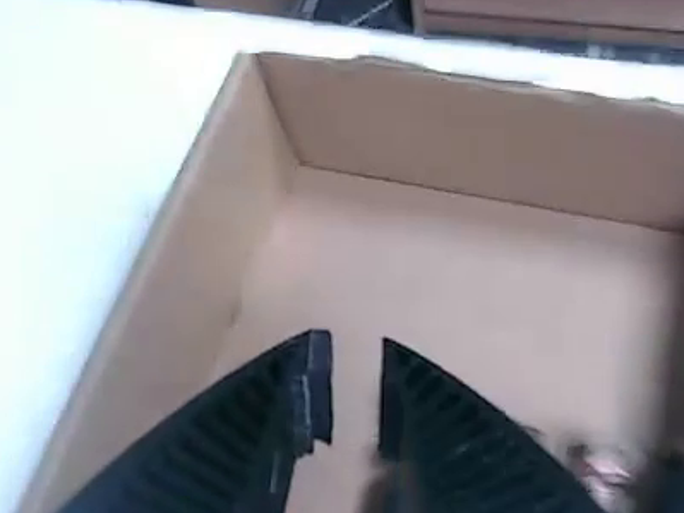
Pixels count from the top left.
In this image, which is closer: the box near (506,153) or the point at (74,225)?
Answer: box near (506,153)
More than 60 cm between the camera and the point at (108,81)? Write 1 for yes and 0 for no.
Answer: 0
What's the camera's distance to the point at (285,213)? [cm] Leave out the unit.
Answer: 23.7
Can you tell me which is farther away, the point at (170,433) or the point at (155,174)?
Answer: point at (155,174)
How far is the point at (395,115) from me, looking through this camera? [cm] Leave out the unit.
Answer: 20.6
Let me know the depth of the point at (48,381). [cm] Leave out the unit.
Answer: 22.6
